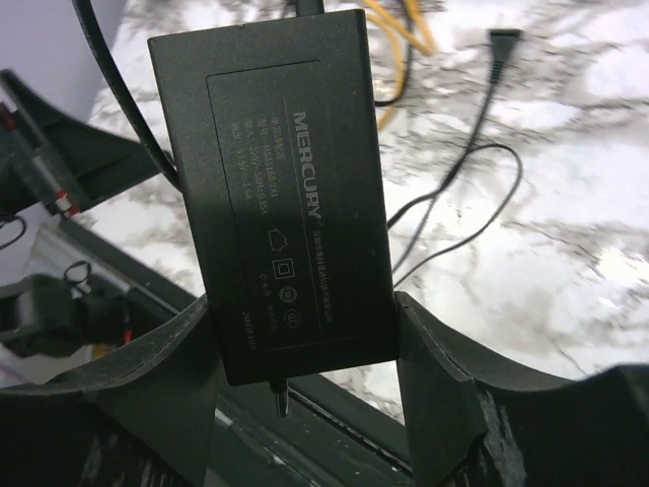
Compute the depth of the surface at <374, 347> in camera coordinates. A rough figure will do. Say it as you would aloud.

Thirteen centimetres

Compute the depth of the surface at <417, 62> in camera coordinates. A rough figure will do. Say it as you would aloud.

Thirty-nine centimetres

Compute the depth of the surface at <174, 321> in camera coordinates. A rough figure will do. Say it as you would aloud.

Eleven centimetres

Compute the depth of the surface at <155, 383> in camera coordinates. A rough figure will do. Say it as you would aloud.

Eight centimetres

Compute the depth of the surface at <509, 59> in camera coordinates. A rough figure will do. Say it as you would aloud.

Thirty-four centimetres

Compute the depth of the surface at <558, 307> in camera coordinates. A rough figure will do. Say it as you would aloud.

Thirty centimetres

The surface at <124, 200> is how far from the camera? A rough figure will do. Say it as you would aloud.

Fifty-nine centimetres

